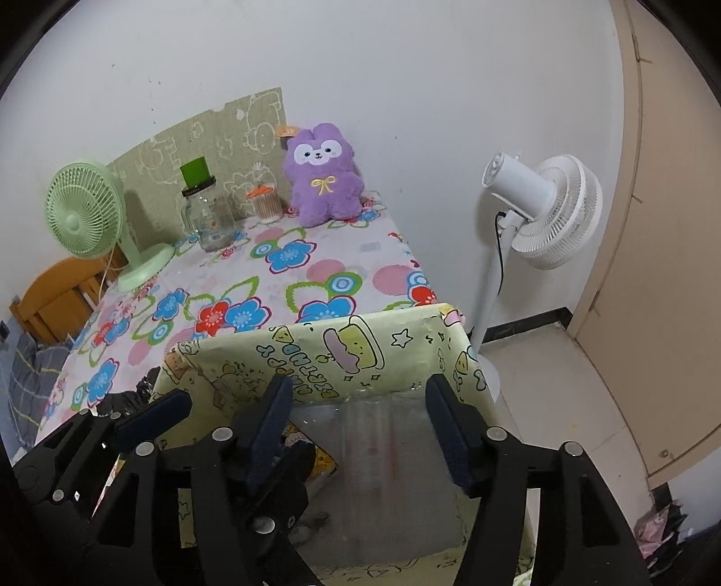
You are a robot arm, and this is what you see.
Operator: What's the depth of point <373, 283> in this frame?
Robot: ~34 centimetres
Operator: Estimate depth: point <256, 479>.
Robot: ~7 centimetres
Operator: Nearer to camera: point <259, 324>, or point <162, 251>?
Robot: point <259, 324>
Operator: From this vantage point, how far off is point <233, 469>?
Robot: ~6 centimetres
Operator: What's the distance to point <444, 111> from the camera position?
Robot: ~49 centimetres
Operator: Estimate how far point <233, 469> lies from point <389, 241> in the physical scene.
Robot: ~39 centimetres
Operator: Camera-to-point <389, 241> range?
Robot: ~41 centimetres
